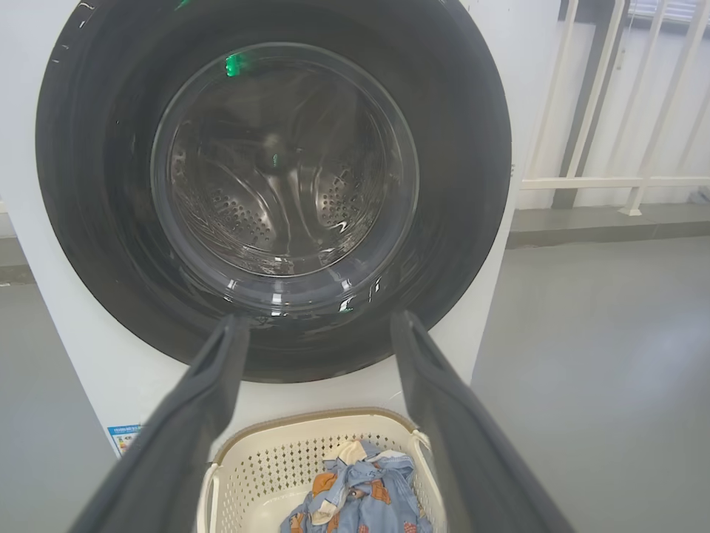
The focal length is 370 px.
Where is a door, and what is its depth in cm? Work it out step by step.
Position in the image: (92, 186)
Opposite edges: (41, 191), (507, 191)
Size in the image = 507 − 41 = 466 px
Real size ≈ 46.7 cm
Depth = focal length × real size / size in the image = 370 × 46.7 / 466 = 37.1 cm
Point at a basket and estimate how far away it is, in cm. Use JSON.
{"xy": [271, 458], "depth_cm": 53.5}
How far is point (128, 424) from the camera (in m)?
0.511
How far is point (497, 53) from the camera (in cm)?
38.5
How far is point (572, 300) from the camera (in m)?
1.045
